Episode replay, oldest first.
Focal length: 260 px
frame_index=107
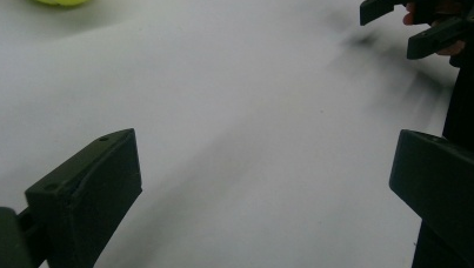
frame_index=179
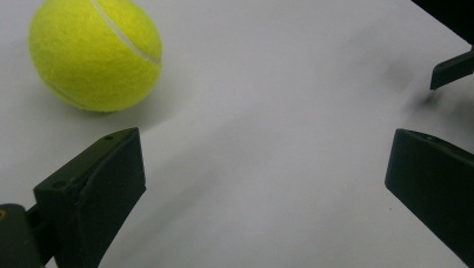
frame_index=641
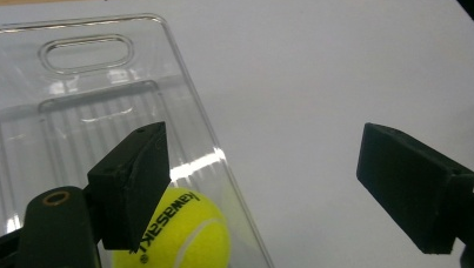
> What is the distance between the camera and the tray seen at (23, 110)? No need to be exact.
around 8 inches
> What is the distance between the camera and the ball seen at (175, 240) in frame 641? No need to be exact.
around 5 inches
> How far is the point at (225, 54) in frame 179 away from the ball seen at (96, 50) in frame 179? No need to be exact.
around 5 inches
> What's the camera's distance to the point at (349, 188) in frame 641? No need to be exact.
around 10 inches
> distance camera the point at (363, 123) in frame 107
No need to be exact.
around 9 inches
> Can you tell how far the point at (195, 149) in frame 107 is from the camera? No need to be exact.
around 6 inches
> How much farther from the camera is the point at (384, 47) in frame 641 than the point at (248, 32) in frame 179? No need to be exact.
4 inches
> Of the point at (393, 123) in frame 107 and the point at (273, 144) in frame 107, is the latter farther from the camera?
no
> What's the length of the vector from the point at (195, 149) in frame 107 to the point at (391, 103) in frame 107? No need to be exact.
around 9 inches
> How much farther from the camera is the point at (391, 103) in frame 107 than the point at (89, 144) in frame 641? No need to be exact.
3 inches
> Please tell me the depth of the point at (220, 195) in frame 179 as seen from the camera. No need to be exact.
around 6 inches
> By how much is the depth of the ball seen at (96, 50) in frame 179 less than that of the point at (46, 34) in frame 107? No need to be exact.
2 inches
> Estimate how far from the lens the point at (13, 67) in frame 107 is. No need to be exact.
around 6 inches
